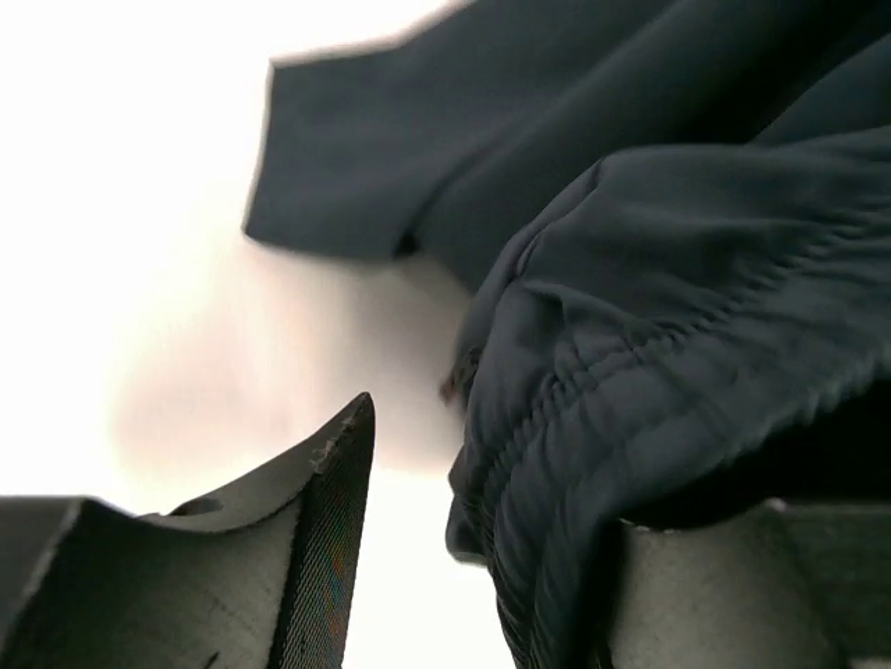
Quick one: fingertip distance to the gathered waistband near (668, 321)? Measure in inches. A rough figure will do.

3 inches.

